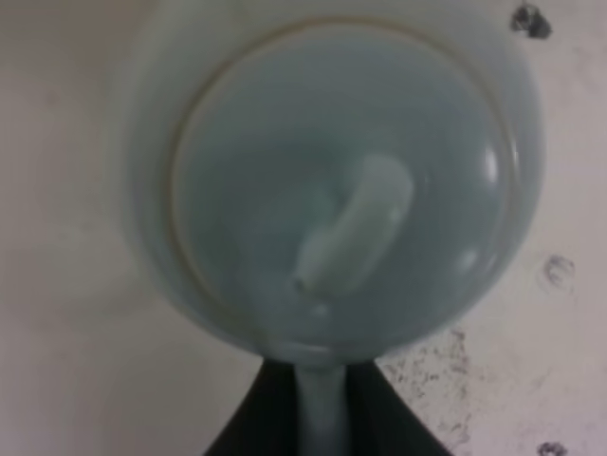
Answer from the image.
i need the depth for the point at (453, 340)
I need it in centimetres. 18.2 cm
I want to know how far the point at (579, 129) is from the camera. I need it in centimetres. 16.1 cm
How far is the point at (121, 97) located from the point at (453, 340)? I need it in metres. 0.121 m
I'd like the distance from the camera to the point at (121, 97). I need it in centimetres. 14.4 cm
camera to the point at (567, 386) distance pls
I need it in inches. 7.6 in
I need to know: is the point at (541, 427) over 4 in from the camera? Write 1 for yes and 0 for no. 1
